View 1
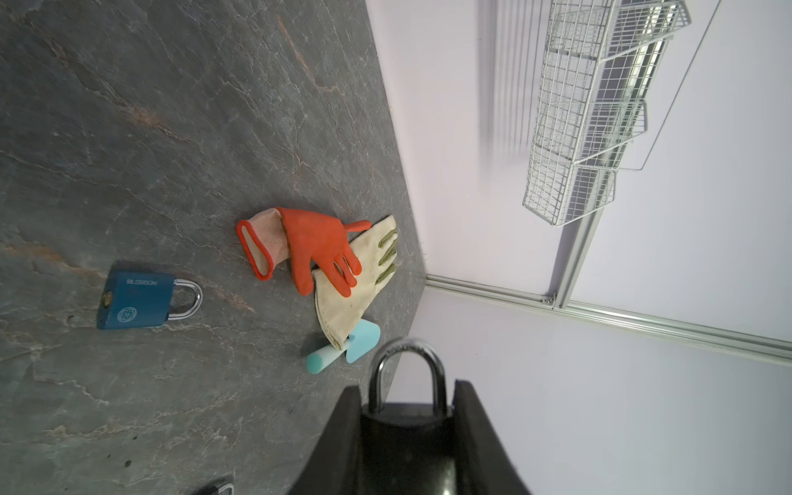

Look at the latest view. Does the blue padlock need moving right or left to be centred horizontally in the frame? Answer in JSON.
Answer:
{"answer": "right"}
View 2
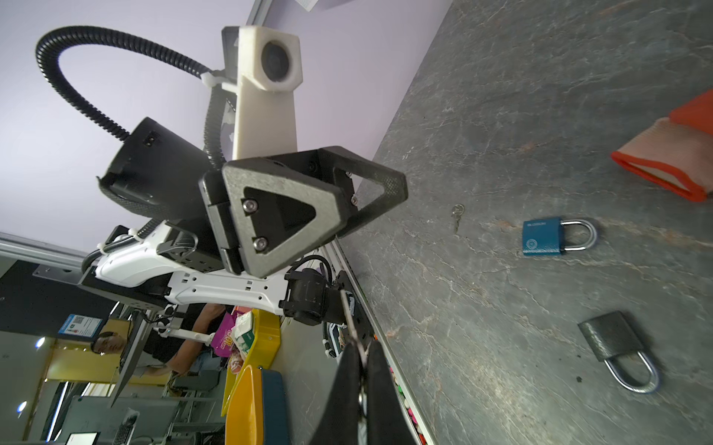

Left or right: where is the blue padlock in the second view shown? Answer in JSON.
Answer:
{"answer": "right"}
